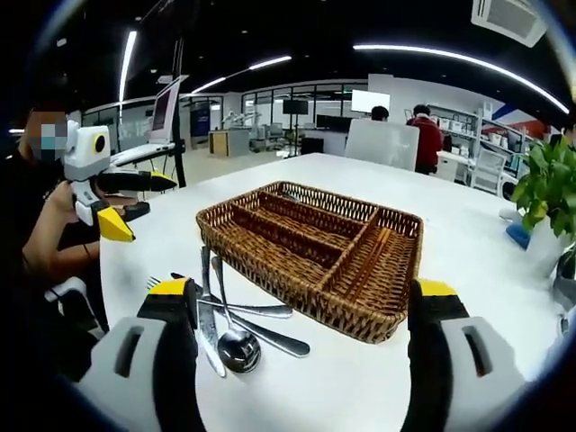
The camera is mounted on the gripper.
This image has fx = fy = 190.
Query: Camera-to-spot at pixel column 231, row 113 range, in mm? Tell me briefly.
Result: About 5014 millimeters.
Query: Please give distance of the spot at pixel column 231, row 113 from the spot at pixel column 452, row 148. Report lengths in mm. Tell me briefly.
Result: The distance is about 5918 millimeters.
Query: Distance from camera: which is greater, the spot at pixel column 335, row 280 or the spot at pixel column 301, row 267? Answer in a sentence.
Result: The spot at pixel column 301, row 267 is the farther one.
Query: What distance separates the spot at pixel column 255, row 252 from the camera, in mm? Tell me briefly.
Result: It's about 294 millimeters away.
